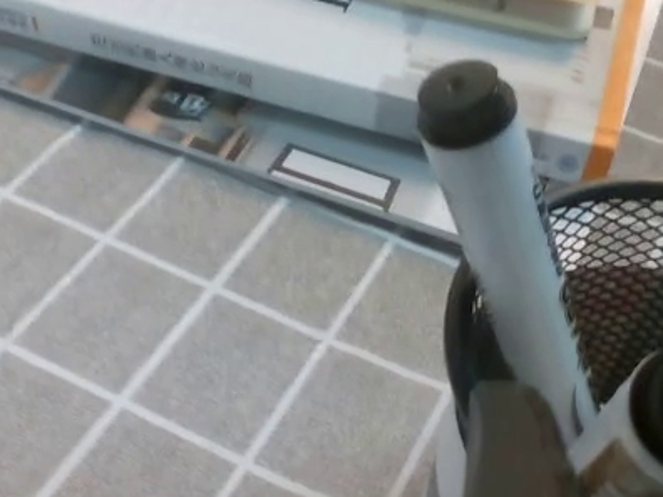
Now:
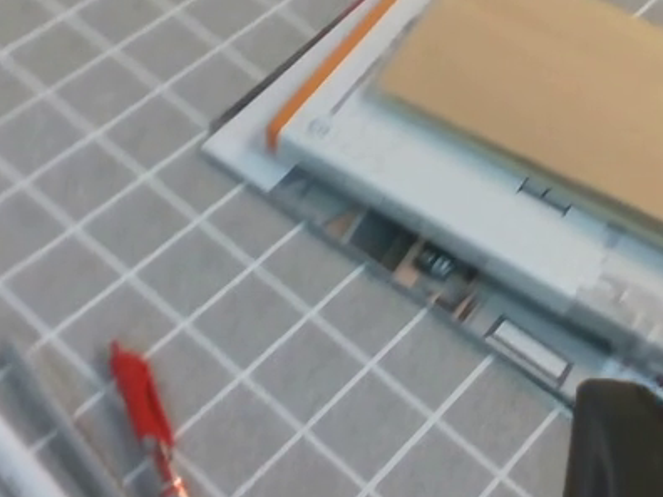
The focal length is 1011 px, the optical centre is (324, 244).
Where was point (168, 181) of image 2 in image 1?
out of view
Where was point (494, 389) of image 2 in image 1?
[297, 234]
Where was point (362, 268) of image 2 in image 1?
[80, 126]
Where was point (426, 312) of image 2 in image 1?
[181, 161]
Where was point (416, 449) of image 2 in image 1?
[191, 331]
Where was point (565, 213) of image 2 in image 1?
[346, 8]
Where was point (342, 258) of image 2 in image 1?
[47, 119]
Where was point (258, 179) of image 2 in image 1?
out of view
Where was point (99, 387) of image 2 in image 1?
out of view
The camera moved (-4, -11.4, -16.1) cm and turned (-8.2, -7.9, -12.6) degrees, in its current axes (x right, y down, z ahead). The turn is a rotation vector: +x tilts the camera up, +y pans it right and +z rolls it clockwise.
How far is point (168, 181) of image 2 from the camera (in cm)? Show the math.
Same point in image 1: out of view, so can't triangulate
Depth by eye ≈ 52.5 cm
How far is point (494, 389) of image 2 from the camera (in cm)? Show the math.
Same point in image 1: (297, 234)
Lens distortion: small
Corrected for the turn = (297, 234) rotated by (8.2, 7.9, 12.6) degrees = (455, 98)
Parallax in y = 98 - 389 = -291 px
Pixels from centre = 98 - 244 = -146 px
Depth = (focal length · move down - pixels from centre · move ahead) / parallax = (1011 · (-11.4) - (-146) · (-16.1)) / (-291) = (-11525.4 - 2350.6) / (-291) = -13876 / (-291) = 47.7 cm
